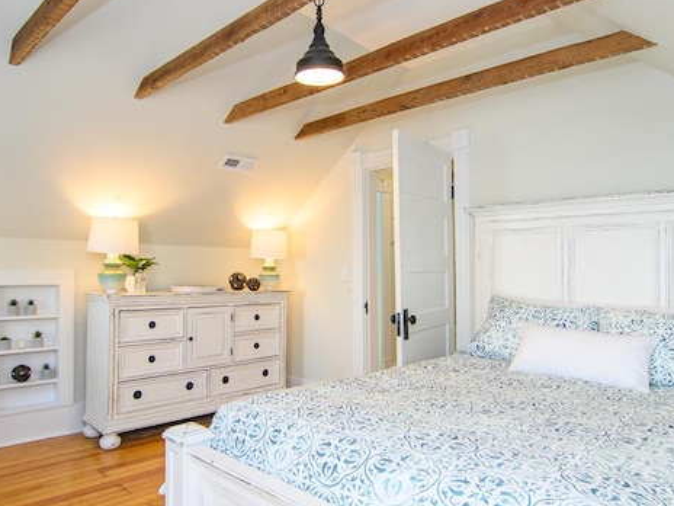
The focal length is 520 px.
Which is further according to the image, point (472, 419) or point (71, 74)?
point (71, 74)

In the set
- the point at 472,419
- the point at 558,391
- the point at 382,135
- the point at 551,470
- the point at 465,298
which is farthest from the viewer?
the point at 382,135

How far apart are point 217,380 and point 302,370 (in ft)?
3.28

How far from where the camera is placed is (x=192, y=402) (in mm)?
3744

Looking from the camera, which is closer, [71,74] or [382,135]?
[71,74]

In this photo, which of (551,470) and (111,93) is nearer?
(551,470)

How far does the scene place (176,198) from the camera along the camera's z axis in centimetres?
384

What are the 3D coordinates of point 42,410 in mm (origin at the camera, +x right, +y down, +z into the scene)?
(-2015, 1078, 3489)

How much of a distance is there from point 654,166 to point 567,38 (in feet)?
2.92

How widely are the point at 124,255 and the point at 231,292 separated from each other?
824mm

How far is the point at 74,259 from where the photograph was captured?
368cm

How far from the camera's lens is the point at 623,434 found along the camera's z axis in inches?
61.6

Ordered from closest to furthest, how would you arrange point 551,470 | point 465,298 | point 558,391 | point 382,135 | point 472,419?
point 551,470, point 472,419, point 558,391, point 465,298, point 382,135

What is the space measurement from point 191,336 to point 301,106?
6.06ft

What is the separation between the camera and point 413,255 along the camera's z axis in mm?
3111

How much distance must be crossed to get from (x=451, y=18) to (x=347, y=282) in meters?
2.12

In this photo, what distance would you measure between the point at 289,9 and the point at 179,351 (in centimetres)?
245

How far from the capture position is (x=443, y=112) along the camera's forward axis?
3.75 m

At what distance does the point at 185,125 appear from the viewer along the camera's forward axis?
11.1 feet

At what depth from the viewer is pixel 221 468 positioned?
67.2 inches

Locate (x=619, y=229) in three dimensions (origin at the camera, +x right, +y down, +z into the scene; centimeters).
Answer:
(153, -13, 289)

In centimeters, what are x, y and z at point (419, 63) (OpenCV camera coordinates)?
(58, -135, 375)

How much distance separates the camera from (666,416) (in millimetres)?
1767
